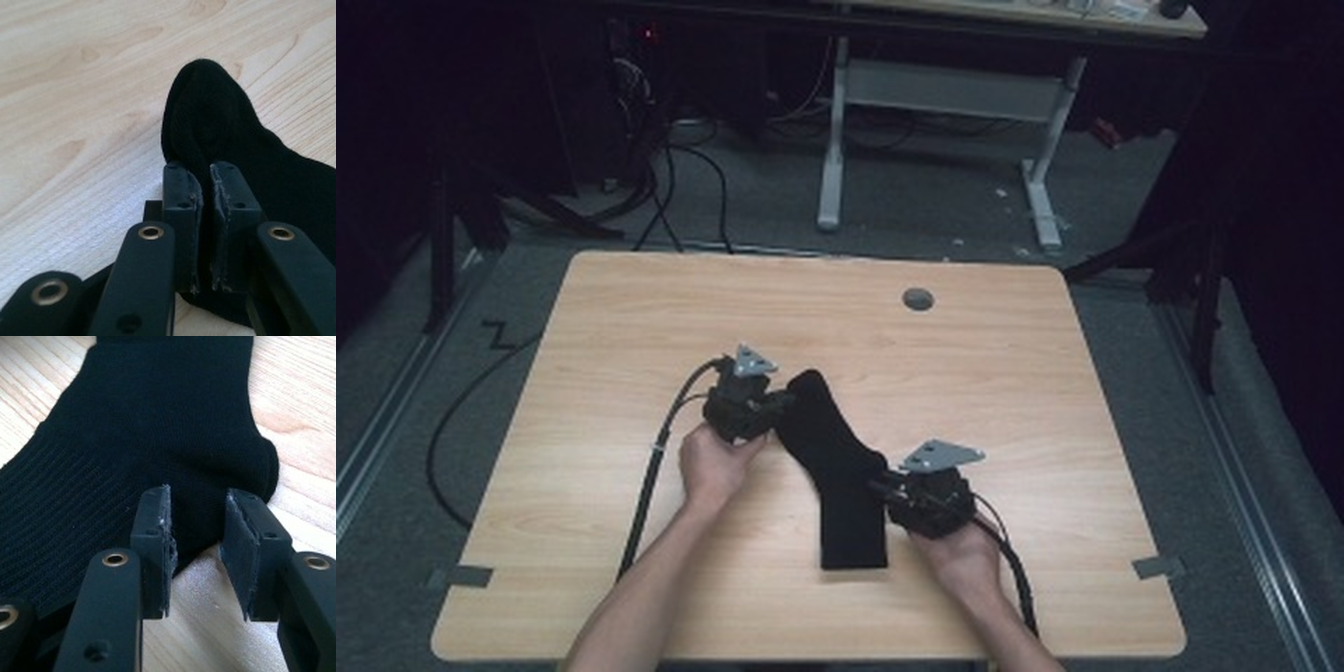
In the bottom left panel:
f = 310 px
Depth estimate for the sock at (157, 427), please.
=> about 12.2 centimetres
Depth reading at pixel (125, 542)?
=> about 9.7 centimetres
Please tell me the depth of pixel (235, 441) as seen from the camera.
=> about 11.2 centimetres
